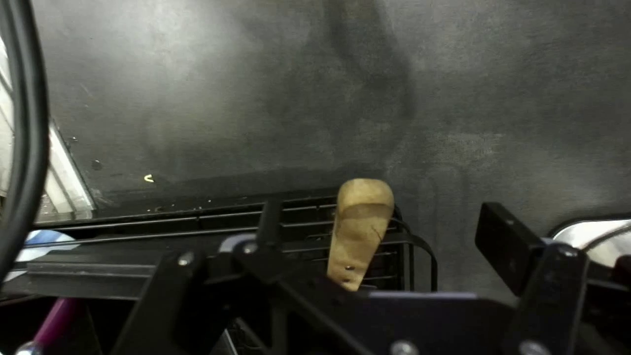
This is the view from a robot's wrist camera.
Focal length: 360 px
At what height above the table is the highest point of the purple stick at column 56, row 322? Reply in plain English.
The top of the purple stick at column 56, row 322 is 0.194 meters above the table.
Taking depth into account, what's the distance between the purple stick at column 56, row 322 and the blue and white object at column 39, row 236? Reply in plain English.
The vector from the purple stick at column 56, row 322 to the blue and white object at column 39, row 236 has a length of 0.156 meters.
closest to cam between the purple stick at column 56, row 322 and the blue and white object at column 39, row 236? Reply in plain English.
Of the two, the purple stick at column 56, row 322 and the blue and white object at column 39, row 236, the one nearest the camera is the purple stick.
